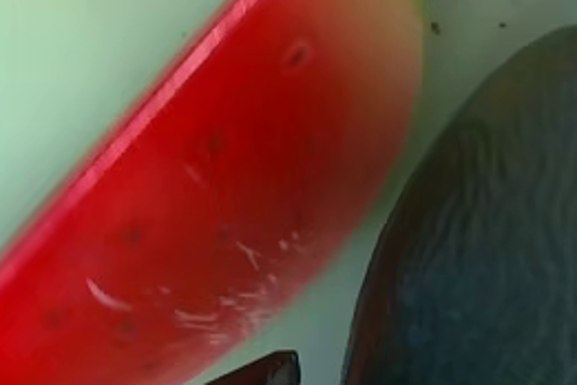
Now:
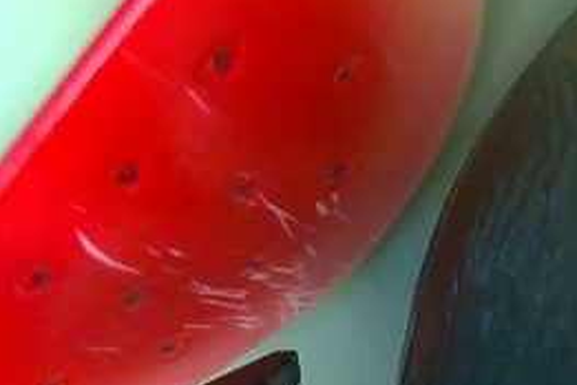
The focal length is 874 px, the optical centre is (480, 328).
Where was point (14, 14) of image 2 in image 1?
out of view
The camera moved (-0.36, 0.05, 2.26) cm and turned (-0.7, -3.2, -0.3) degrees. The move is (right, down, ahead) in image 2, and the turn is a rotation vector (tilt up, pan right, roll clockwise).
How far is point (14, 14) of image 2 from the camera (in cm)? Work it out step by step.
Same point in image 1: out of view, so can't triangulate
Depth by eye ≈ 16.0 cm
